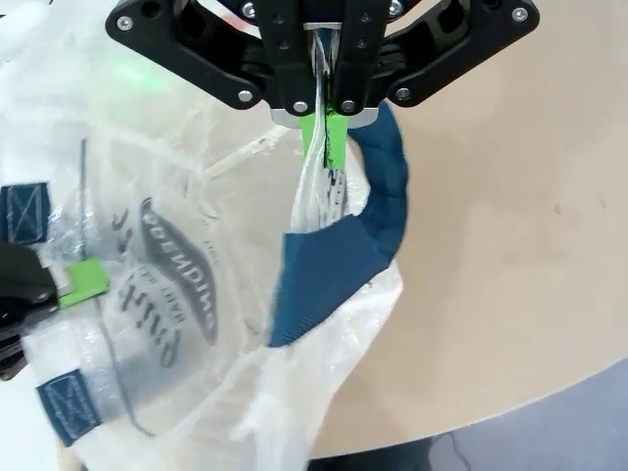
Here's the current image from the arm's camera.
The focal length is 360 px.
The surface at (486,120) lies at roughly 0.346 m from the camera.
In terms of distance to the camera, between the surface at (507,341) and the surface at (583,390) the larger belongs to the surface at (583,390).
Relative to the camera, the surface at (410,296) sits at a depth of 0.377 m.
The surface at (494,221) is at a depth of 0.343 m.
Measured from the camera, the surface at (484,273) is 0.346 m away.
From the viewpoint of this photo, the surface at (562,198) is 0.312 m away.
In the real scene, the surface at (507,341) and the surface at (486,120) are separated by 0.243 m, point to point.
